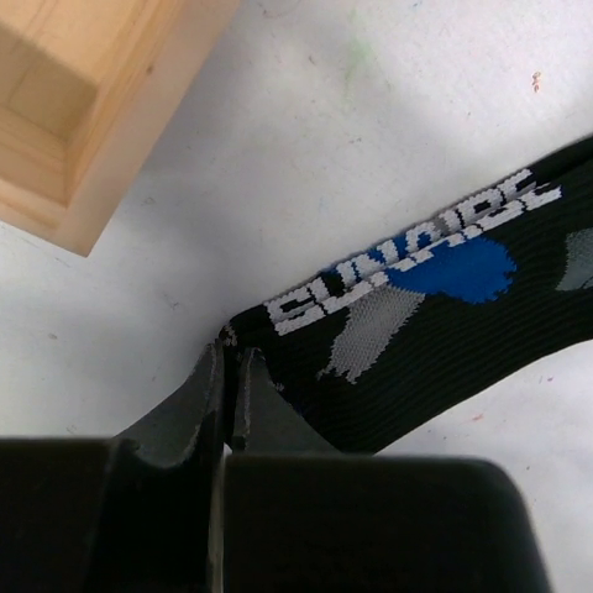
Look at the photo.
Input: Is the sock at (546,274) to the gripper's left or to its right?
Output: Right.
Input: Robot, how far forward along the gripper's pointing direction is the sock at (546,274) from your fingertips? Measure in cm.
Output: 3.8 cm.
